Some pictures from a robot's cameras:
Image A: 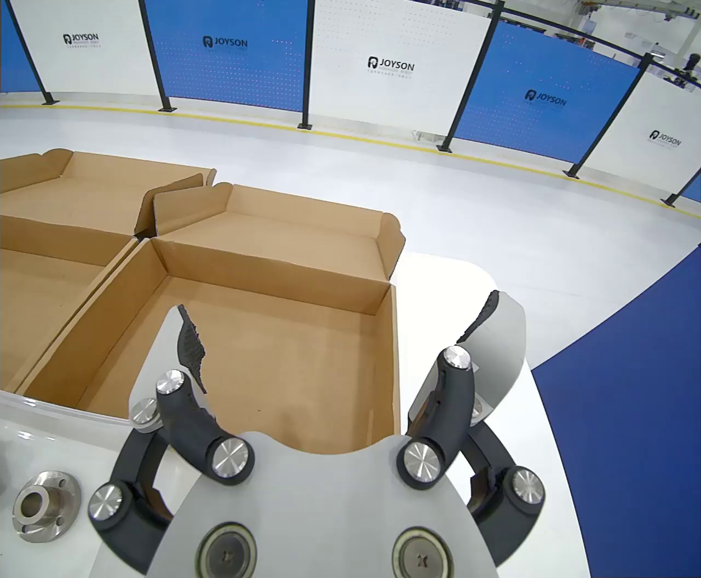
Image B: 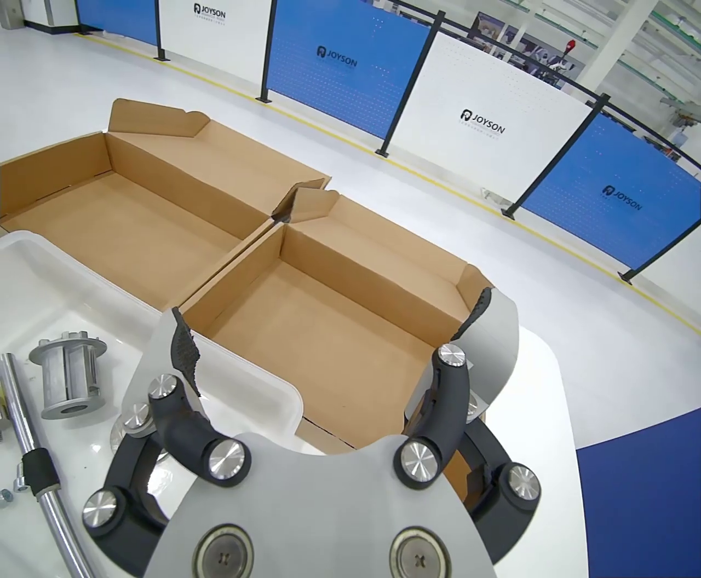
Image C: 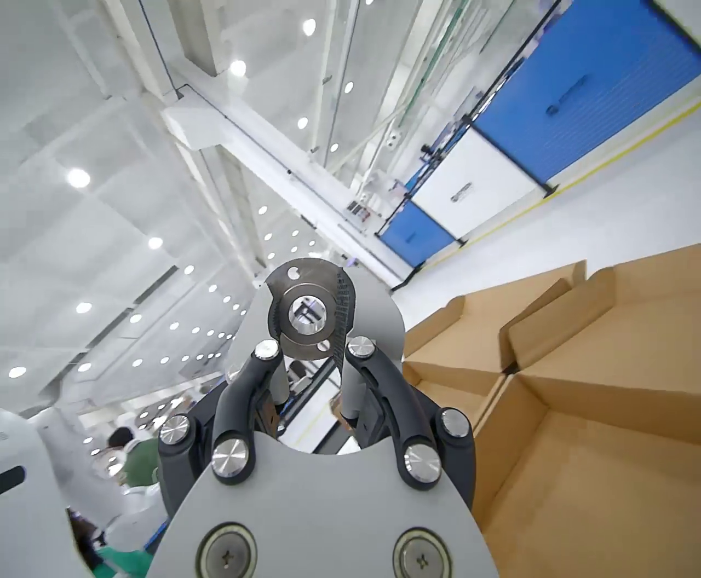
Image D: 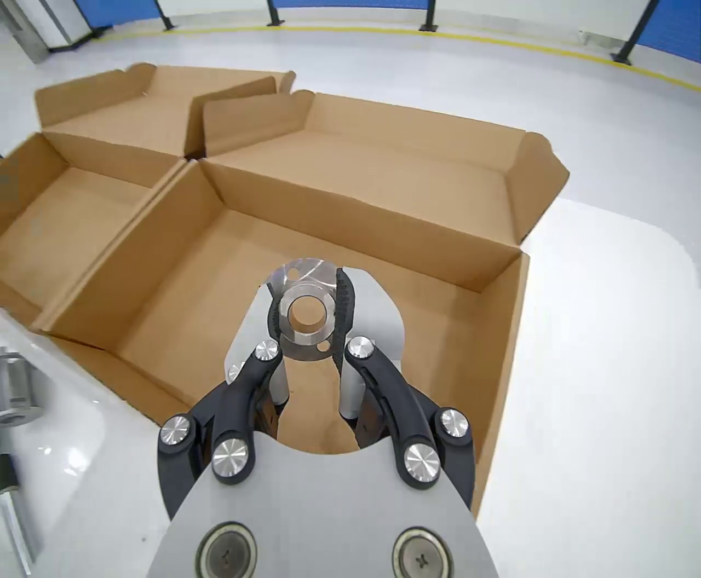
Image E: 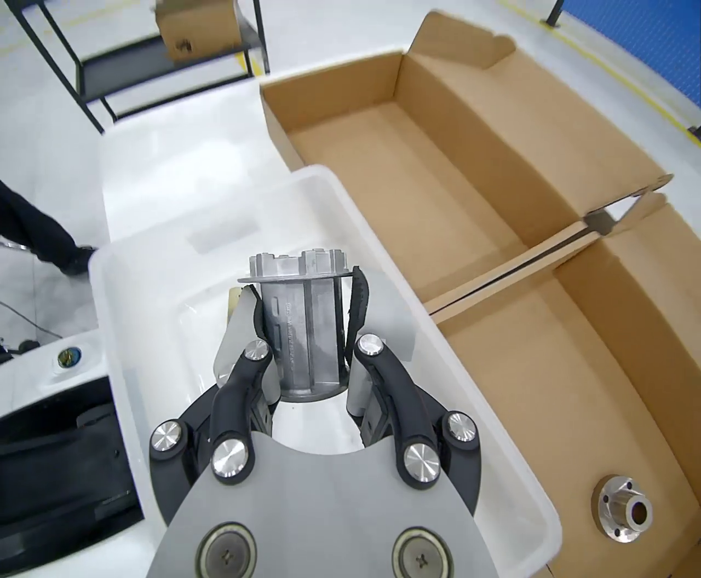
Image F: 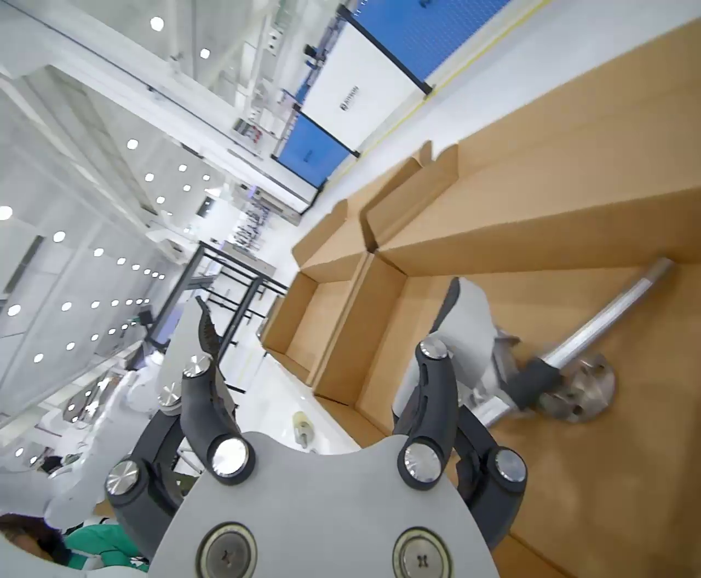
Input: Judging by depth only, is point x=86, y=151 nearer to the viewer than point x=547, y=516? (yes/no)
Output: No
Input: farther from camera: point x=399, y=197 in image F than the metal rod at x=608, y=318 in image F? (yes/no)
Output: Yes
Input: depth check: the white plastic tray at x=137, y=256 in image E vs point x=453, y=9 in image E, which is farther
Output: Point x=453, y=9 in image E
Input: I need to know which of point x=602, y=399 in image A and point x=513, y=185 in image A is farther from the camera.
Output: Point x=513, y=185 in image A
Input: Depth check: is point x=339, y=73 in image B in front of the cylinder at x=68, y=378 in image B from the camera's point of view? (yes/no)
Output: No
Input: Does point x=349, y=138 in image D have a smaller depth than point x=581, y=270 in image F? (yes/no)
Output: No
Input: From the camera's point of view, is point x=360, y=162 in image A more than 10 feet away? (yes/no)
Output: No
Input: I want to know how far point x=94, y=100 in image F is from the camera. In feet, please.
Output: ~9.1 feet
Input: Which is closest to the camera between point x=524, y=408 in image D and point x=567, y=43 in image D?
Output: Point x=524, y=408 in image D
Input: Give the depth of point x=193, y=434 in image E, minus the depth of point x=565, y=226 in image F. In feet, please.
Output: -0.3 feet
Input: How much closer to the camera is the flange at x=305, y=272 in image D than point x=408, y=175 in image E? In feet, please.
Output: 0.7 feet
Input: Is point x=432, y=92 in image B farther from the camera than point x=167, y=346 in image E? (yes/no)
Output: Yes
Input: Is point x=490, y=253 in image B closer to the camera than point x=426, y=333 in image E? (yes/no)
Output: No
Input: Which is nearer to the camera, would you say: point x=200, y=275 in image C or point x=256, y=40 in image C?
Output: Point x=256, y=40 in image C
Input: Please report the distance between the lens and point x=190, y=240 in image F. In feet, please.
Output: ~16.4 feet
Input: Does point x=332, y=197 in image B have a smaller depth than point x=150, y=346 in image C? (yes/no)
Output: Yes
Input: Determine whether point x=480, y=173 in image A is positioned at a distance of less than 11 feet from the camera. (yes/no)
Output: Yes
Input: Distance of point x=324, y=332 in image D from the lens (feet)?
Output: ~0.4 feet
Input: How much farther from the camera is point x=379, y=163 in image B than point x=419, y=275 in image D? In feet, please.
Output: 7.7 feet
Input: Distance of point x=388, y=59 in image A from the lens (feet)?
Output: ~7.2 feet
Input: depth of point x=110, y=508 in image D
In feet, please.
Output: ~0.6 feet
